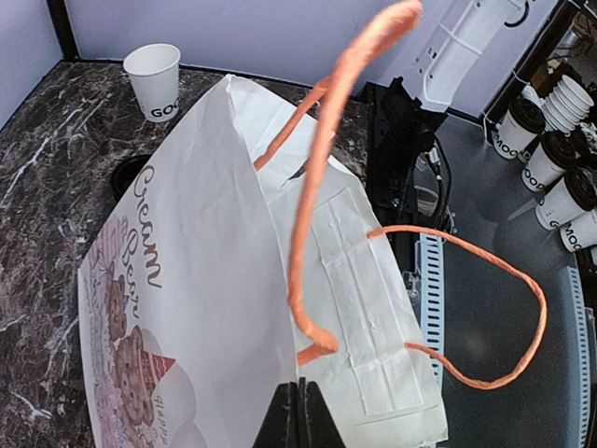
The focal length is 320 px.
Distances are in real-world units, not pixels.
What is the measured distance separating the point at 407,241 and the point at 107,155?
0.476 metres

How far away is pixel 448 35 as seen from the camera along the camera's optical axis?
281mm

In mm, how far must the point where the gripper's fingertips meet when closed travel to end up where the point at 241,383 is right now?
33

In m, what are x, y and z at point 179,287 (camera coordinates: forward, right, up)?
(0.155, -0.057, -0.032)

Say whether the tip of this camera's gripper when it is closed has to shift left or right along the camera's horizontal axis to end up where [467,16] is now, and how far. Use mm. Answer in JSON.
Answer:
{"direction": "right", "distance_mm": 184}

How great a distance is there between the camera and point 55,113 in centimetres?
47.0

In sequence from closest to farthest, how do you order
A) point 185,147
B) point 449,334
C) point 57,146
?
point 185,147 < point 449,334 < point 57,146

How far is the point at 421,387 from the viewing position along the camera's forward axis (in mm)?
193

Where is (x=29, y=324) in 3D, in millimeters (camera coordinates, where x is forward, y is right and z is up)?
(304, -338, -128)

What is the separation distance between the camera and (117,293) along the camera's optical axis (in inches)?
8.12

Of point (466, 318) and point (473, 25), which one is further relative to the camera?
point (466, 318)

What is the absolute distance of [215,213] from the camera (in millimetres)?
150

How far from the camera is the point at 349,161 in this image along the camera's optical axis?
50.0cm

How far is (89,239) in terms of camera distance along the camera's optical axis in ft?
1.226

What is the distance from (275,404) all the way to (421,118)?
1.267 feet

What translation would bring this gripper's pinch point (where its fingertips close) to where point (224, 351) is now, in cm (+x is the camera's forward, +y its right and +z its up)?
(3.4, -3.0, 0.1)

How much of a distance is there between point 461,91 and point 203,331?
68.5 cm

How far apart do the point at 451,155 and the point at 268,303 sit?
55.3 cm

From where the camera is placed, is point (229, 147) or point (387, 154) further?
point (387, 154)

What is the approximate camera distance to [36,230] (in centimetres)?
36.5

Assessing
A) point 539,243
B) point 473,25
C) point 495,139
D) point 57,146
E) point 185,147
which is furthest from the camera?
point 495,139

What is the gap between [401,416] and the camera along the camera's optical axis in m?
0.191

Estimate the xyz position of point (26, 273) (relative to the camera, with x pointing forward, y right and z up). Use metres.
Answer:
(0.333, -0.364, -0.066)

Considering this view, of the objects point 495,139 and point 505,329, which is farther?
point 495,139

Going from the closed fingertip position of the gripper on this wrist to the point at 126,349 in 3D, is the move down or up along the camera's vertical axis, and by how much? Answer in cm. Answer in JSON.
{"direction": "down", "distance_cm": 3.0}

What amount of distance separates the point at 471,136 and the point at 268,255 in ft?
2.098

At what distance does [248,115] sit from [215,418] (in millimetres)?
162
